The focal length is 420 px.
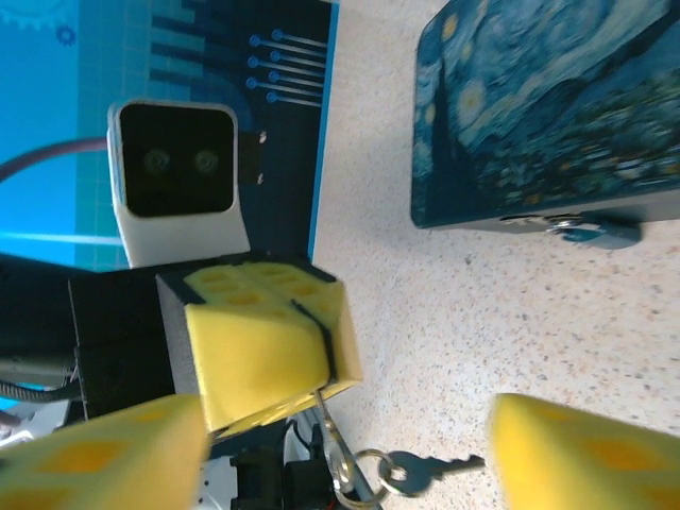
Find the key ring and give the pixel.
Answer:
(360, 468)

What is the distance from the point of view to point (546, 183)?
16.2 centimetres

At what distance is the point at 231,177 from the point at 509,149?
120 millimetres

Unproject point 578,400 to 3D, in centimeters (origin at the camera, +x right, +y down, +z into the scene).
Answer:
(13.0, 7.7, 22.6)

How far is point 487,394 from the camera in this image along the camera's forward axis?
29.7 centimetres

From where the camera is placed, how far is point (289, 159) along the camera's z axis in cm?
80.4

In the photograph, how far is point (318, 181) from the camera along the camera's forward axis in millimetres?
801

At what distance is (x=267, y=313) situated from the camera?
0.106m

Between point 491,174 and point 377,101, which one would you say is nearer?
point 491,174

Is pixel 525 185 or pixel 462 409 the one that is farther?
pixel 462 409

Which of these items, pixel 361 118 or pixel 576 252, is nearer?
pixel 576 252

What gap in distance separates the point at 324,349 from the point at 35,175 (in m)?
0.775

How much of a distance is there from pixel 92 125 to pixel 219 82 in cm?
22.4

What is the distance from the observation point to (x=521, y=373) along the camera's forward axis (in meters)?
0.267

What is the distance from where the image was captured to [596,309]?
0.220 m

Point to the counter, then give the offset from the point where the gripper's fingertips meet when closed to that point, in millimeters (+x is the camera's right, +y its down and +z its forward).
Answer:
(478,319), offset (101, 10, 218)

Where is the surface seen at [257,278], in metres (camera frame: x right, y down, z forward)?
(-0.027, 0.006, 0.134)

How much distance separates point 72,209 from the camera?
0.700 meters

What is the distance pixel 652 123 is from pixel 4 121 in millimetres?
837
